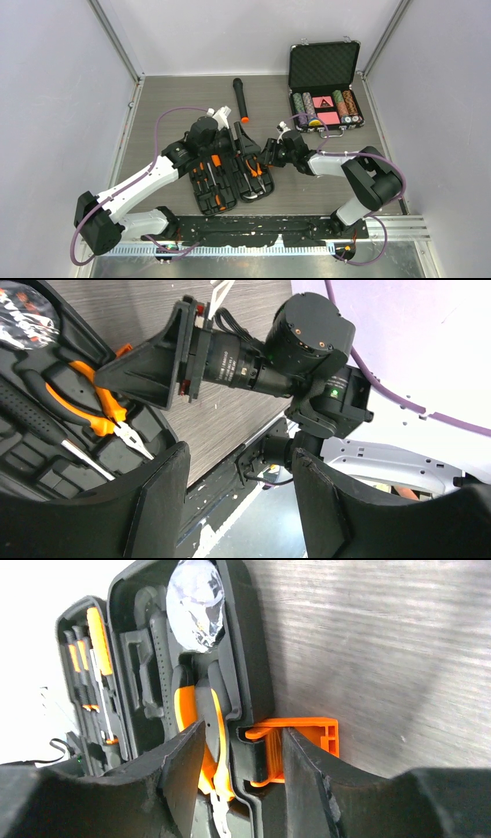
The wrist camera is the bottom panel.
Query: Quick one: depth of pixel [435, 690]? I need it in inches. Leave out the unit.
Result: 4
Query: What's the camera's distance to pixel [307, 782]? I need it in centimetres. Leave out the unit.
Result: 8
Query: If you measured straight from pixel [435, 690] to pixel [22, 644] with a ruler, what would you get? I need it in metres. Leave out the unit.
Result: 0.73
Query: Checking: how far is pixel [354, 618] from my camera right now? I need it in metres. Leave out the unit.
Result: 0.12
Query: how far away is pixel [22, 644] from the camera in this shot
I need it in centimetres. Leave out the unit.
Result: 54
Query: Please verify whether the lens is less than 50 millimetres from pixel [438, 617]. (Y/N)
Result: N
